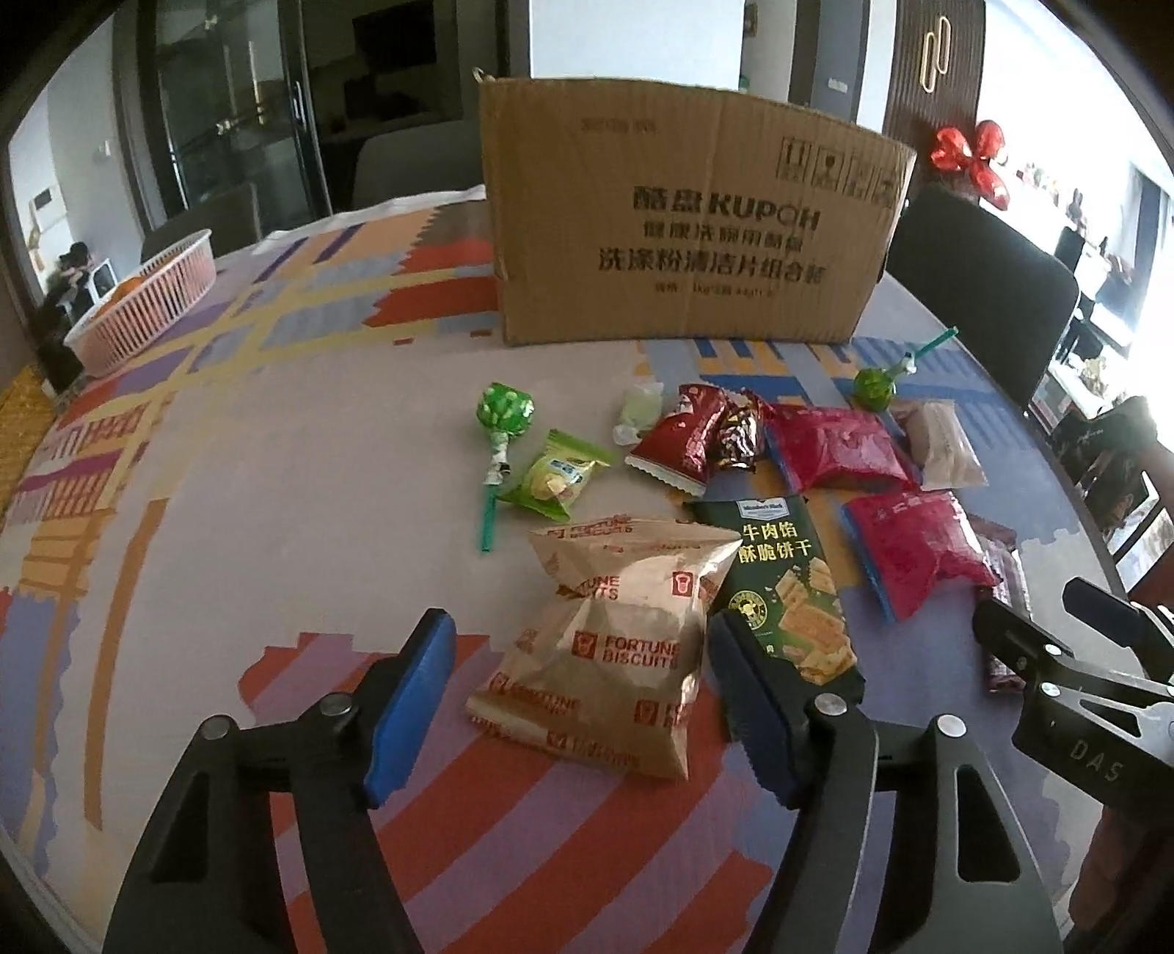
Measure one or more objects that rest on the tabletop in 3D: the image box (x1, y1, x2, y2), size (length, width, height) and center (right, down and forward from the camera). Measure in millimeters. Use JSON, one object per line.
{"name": "beige snack packet", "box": [467, 515, 740, 779], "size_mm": [70, 62, 39], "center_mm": [5, 45, 122]}
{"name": "red candy packet", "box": [625, 383, 728, 497], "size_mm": [50, 33, 19], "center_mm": [43, -18, 189]}
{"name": "brown wrapped candy", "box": [710, 391, 765, 470], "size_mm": [45, 21, 19], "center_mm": [68, -18, 189]}
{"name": "green lollipop", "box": [476, 382, 535, 553], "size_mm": [62, 22, 23], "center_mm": [-39, -6, 175]}

